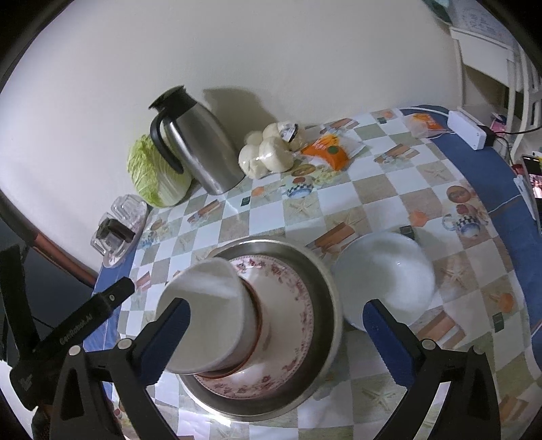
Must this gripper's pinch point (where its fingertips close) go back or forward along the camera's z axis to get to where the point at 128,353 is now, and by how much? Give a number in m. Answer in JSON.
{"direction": "back", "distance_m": 0.072}

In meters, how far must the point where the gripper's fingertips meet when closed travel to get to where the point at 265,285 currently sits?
0.142

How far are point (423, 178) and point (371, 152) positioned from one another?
0.126m

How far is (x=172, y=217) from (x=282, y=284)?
1.347 ft

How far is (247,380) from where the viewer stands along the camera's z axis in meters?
0.195

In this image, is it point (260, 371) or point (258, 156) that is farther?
point (258, 156)

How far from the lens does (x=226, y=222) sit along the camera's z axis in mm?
411

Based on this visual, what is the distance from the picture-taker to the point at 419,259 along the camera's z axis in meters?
0.187

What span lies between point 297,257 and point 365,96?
18.54 inches

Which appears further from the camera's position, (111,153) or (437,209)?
(111,153)

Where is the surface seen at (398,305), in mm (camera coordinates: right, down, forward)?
(145, 79, 203)

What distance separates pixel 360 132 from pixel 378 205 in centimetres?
23.3

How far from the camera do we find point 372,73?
0.354 m

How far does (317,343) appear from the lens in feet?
0.584

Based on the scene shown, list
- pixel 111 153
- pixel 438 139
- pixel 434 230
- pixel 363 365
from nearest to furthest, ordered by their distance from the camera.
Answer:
pixel 363 365 → pixel 434 230 → pixel 438 139 → pixel 111 153

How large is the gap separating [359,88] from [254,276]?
0.509 m

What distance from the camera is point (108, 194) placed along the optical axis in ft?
2.013

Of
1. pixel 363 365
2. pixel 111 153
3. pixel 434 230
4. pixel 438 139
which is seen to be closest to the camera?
pixel 363 365

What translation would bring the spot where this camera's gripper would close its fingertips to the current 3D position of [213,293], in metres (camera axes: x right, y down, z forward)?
(-0.062, 0.019, 0.067)

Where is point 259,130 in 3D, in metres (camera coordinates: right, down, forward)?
(-0.039, -0.289, 0.500)

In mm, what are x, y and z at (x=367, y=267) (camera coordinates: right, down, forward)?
(112, 36, 233)

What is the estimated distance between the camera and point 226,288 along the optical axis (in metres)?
0.190

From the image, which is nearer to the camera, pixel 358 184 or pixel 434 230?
pixel 434 230

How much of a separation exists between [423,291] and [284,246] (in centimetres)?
17.4

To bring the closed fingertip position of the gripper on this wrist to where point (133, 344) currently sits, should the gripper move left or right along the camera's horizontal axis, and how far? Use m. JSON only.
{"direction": "left", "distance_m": 0.059}

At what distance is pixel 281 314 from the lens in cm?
24.2

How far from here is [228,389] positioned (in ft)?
0.599
